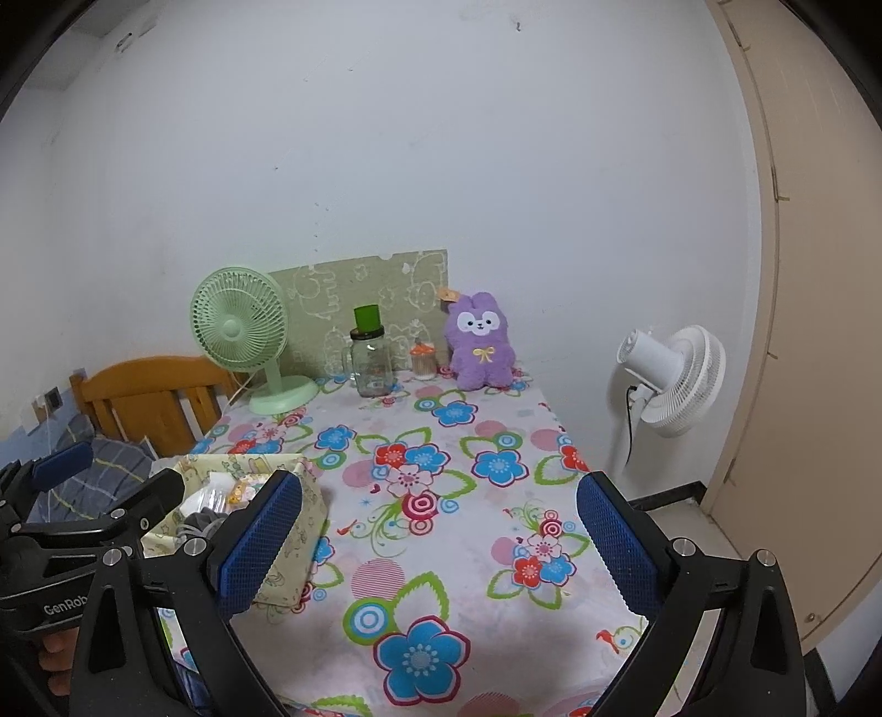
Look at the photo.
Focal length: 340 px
If the pale green desk fan at pixel (x=237, y=309) rolls and bumps the white round fan at pixel (x=681, y=372), does the white round fan at pixel (x=681, y=372) get pushed right or left as the camera sees it?
A) right
B) left
Answer: A
Suppose something hits the purple plush rabbit on the side opposite the pale green desk fan at pixel (x=237, y=309). Does the purple plush rabbit move left or right in the image?
A) right
B) left
Answer: B
Should a centred tool travel away from or towards the left side of the frame to grab the white round fan at pixel (x=681, y=372)?
A) towards
B) away from
Answer: B
